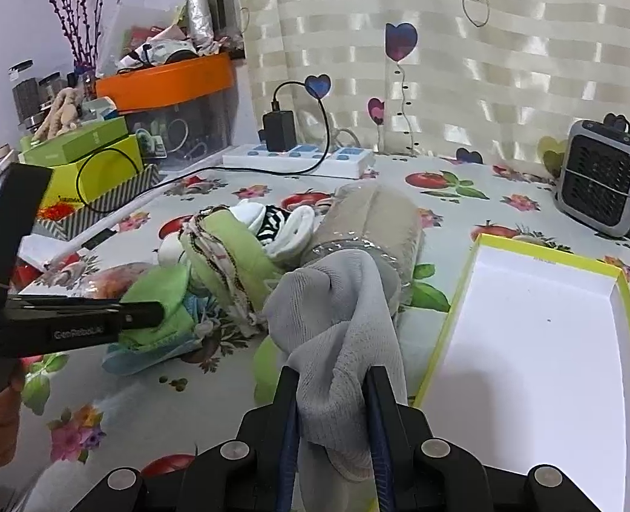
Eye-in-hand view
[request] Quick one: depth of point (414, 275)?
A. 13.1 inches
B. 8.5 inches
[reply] A
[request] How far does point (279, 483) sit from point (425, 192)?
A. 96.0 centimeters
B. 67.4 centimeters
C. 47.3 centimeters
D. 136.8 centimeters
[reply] C
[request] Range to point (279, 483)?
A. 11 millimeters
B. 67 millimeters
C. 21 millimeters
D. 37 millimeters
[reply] B
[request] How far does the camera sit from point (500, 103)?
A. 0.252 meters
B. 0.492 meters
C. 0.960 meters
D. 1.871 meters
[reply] B
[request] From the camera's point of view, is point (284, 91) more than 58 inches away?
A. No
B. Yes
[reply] A
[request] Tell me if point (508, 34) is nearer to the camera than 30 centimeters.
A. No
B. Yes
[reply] A
